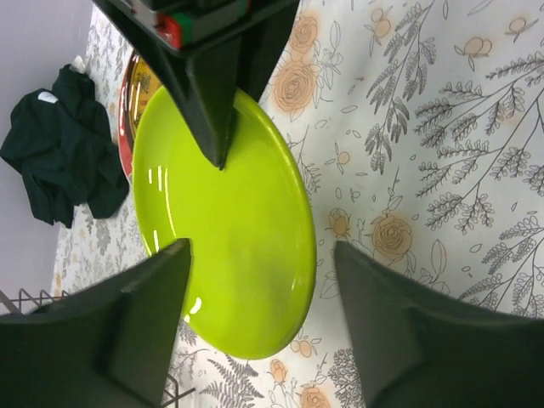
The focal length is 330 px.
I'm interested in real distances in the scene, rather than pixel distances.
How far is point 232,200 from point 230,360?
0.675ft

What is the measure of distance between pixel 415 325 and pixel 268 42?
111mm

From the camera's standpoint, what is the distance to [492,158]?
0.180 metres

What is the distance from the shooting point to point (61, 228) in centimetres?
63.9

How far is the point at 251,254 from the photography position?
177 millimetres

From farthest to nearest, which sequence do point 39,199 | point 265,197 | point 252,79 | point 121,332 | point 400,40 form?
1. point 39,199
2. point 400,40
3. point 265,197
4. point 252,79
5. point 121,332

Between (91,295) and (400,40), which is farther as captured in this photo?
(400,40)

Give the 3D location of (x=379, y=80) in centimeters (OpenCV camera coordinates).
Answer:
(7.7, -8.5, 22.2)

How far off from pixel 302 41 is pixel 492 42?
0.134 meters

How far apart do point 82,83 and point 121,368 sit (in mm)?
549

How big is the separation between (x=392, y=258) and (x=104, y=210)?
1.376 feet

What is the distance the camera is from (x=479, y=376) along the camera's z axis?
0.053 metres

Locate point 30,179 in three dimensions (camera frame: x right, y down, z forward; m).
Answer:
(-0.395, -0.046, 0.553)

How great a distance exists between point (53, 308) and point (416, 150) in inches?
7.99

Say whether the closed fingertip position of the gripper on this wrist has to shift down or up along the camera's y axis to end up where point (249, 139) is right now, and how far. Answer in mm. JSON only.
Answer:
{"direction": "up", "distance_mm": 49}

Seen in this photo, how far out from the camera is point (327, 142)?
249 millimetres

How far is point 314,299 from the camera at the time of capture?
258 millimetres

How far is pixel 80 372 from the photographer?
2.48 inches

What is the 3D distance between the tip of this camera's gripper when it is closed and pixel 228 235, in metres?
0.045

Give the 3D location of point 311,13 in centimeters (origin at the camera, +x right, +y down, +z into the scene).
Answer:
(3.6, -15.1, 25.8)

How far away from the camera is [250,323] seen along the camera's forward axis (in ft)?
0.584

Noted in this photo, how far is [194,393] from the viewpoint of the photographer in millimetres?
359

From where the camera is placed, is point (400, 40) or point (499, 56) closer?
point (499, 56)

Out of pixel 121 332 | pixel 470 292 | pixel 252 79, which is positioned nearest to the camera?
pixel 121 332

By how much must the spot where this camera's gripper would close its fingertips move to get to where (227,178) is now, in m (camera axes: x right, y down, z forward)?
(-0.019, -0.033, 0.030)

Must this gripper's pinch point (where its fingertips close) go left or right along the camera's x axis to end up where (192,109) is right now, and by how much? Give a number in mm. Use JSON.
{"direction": "left", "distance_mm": 31}

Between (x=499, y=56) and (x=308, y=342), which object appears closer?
(x=499, y=56)
